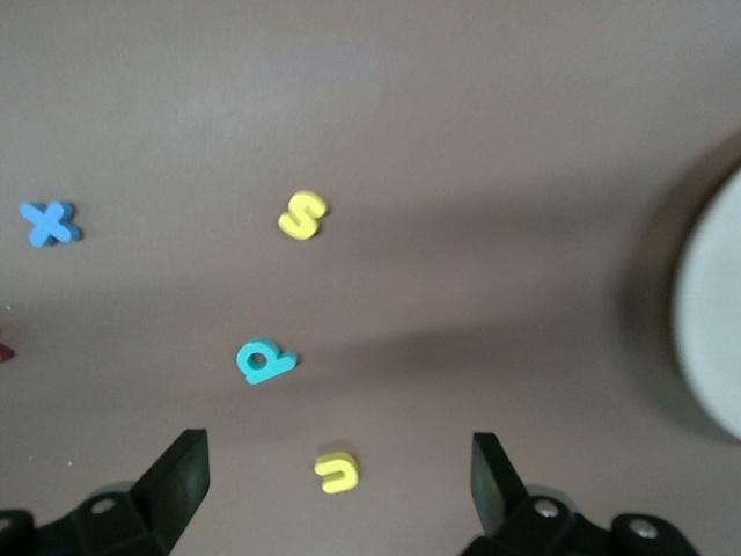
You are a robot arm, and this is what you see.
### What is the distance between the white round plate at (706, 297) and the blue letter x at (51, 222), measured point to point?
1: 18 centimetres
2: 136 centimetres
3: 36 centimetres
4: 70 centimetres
3

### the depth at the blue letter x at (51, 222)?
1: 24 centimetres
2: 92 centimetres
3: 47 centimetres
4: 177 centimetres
1

